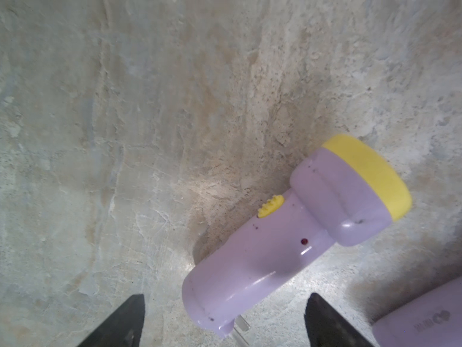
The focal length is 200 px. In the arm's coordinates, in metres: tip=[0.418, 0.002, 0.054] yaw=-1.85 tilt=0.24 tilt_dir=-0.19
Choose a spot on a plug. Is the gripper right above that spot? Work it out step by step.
Plug: at (242, 323)
Spot straight below the gripper: (225, 286)
Error right in the image ≈ 0.012 m
Error up in the image ≈ -0.057 m
Image right, in the arm's axes = (cos(yaw), sin(yaw)) = (cos(-1.85), sin(-1.85)) = (-0.276, -0.961)
Image up, in the arm's axes = (-sin(yaw), cos(yaw)) = (0.961, -0.276)
Move = error right × image right + error up × image up = 0.012 × (-0.276, -0.961) + (-0.057) × (0.961, -0.276) = (-0.058, 0.004) m
New position = tip + move = (0.418, 0.002) + (-0.058, 0.004) = (0.360, 0.006) m
Distance to move = √((-0.058)² + 0.004²) = 0.058 m
Lined up (within 0.02 m)? 0.058 ≥ 0.02, so no
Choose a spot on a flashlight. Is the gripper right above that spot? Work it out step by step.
Flashlight: at (287, 241)
Spot straight below the gripper: (225, 286)
Error right in the image ≈ 0.030 m
Error up in the image ≈ 0.025 m
Image right, in the arm's axes = (cos(yaw), sin(yaw)) = (cos(-1.85), sin(-1.85)) = (-0.276, -0.961)
Image up, in the arm's axes = (-sin(yaw), cos(yaw)) = (0.961, -0.276)
Move = error right × image right + error up × image up = 0.030 × (-0.276, -0.961) + 0.025 × (0.961, -0.276) = (0.016, -0.036) m
New position = tip + move = (0.418, 0.002) + (0.016, -0.036) = (0.434, -0.034) m
Distance to move = √(0.016² + (-0.036)²) = 0.039 m
Lined up (within 0.02 m)? 0.039 ≥ 0.02, so no
